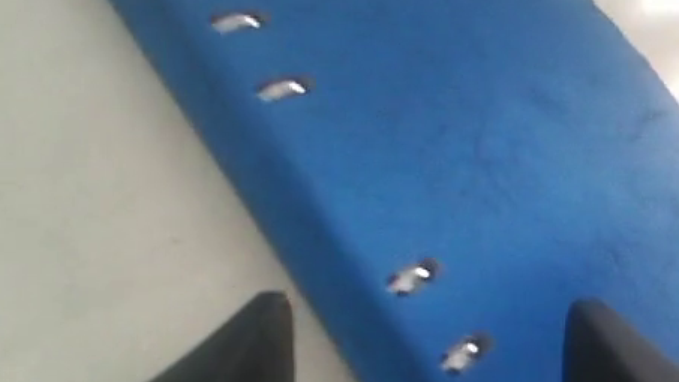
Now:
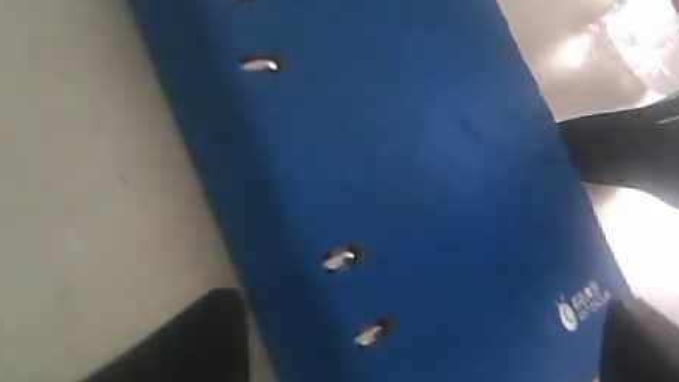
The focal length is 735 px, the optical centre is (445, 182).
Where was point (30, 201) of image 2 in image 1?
[87, 283]
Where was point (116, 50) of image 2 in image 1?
[149, 115]
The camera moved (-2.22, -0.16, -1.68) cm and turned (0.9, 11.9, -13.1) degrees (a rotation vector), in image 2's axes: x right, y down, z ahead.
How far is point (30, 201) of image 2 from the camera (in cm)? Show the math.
Same point in image 1: (87, 283)
Lens distortion: small
Corrected for the turn = (87, 283) rotated by (-0.9, -11.9, 13.1) degrees = (-144, 195)
Disparity in x = -144 - 30 = -174 px
Pixels from centre = -144 - 445 = -589 px
Depth = (focal length · move right - pixels from centre · move ahead) / disparity = (735 · (-2.22) - (-589) · (-1.68)) / (-174) = (-1631.7 - 989.52) / (-174) = -2621.22 / (-174) = 15.1 cm
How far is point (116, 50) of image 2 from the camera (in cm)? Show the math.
Same point in image 1: (149, 115)
Lens distortion: small
Corrected for the turn = (149, 115) rotated by (-0.9, -11.9, 13.1) degrees = (-20, 28)
Disparity in x = -20 - 116 = -136 px
Pixels from centre = -20 - 445 = -465 px
Depth = (focal length · move right - pixels from centre · move ahead) / disparity = (735 · (-2.22) - (-465) · (-1.68)) / (-136) = (-1631.7 - 781.2) / (-136) = -2412.9 / (-136) = 17.7 cm
